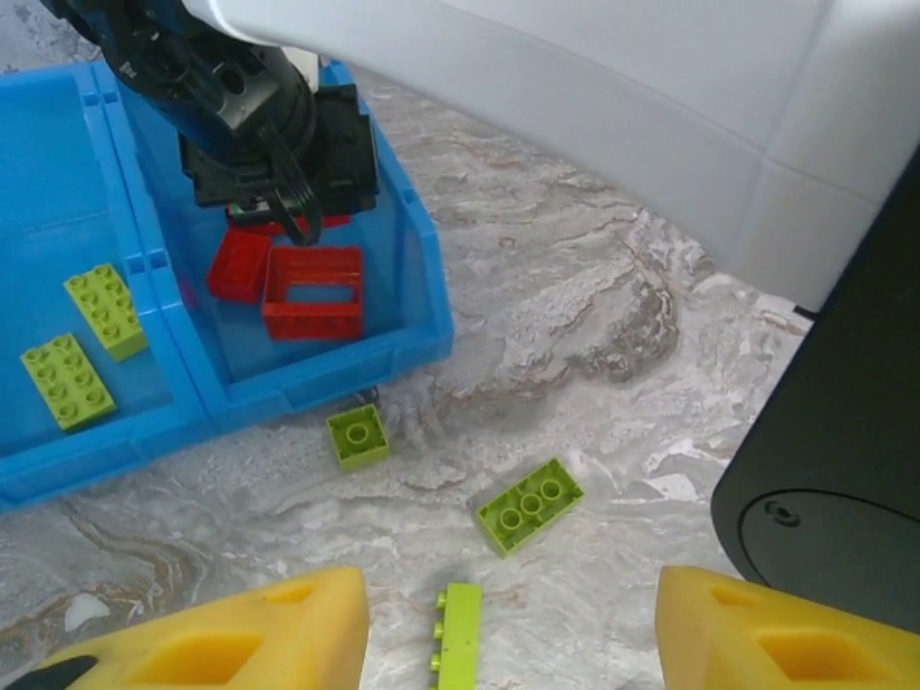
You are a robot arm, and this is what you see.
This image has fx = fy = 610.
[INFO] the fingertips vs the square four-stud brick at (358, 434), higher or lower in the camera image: lower
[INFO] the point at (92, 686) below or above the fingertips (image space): below
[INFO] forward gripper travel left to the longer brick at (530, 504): 24.1 cm
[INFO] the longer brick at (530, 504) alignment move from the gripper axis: right: 1.3 cm, down: 16.9 cm
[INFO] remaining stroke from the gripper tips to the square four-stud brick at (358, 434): 26.3 cm
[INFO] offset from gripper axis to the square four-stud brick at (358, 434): left: 9.7 cm, down: 13.2 cm
